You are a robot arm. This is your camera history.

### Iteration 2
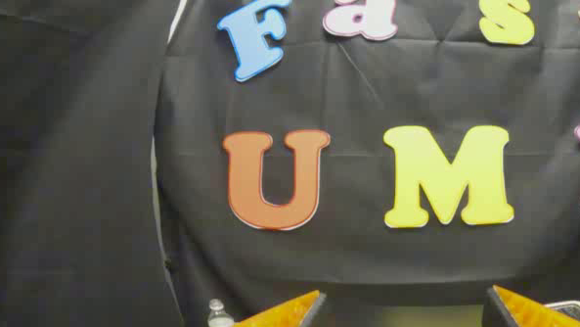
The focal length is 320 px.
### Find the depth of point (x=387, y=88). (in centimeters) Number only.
85.2

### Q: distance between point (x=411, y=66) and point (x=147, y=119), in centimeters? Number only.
84.0


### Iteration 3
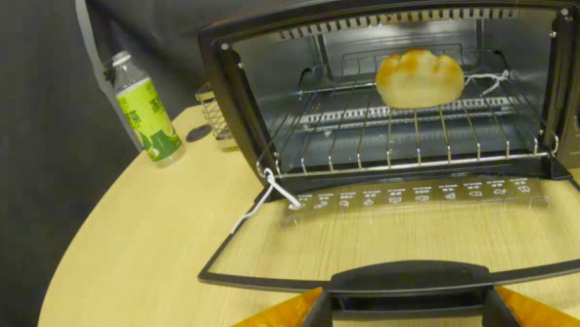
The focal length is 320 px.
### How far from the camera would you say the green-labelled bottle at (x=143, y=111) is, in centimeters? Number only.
42.7

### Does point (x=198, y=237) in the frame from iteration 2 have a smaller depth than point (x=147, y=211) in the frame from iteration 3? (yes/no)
no

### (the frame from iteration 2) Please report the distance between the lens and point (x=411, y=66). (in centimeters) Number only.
84.1

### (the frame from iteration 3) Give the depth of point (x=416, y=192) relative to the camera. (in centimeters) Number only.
26.9

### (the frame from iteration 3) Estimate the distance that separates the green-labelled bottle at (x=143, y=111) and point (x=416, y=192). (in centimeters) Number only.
38.6

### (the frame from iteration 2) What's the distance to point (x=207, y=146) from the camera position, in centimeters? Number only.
96.8

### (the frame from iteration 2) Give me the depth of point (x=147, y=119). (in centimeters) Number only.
96.6

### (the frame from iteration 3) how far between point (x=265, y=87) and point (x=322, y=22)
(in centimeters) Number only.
9.9

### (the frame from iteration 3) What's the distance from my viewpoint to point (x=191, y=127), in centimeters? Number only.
58.3

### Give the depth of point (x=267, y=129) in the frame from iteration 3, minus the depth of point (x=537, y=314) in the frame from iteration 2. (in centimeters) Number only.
20.0

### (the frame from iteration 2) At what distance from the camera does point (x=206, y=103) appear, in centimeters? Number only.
100.2

